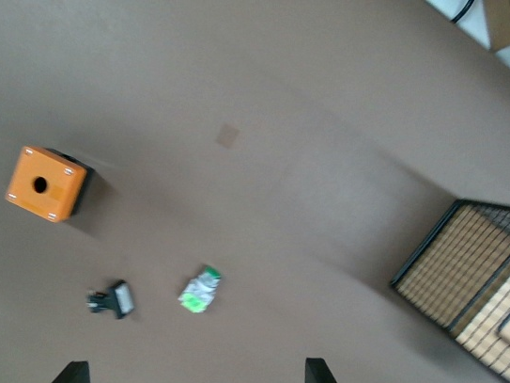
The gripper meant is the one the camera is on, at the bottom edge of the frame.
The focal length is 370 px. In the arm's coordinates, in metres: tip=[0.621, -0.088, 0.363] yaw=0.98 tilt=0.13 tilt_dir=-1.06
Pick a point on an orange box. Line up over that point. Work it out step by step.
Orange box: pixel (47, 185)
Where the gripper would land: (230, 221)
Gap right in the picture ≈ -0.236 m
Gap up in the picture ≈ 0.060 m
Picture right, in the arm's axes = (cos(yaw), sin(yaw)) = (cos(0.98), sin(0.98)) = (0.557, 0.830)
Picture up, in the arm's axes = (-sin(yaw), cos(yaw)) = (-0.830, 0.557)
Move = gap right × picture right + gap up × picture up = -0.236 × (0.557, 0.830) + 0.060 × (-0.830, 0.557) = (-0.181, -0.162) m
Goal = tip + move = (0.621, -0.088) + (-0.181, -0.162) = (0.440, -0.250) m
Distance to move = √((-0.181)² + (-0.162)²) = 0.243 m
Lined up already (within 0.02 m)? 0.243 ≥ 0.02, so no
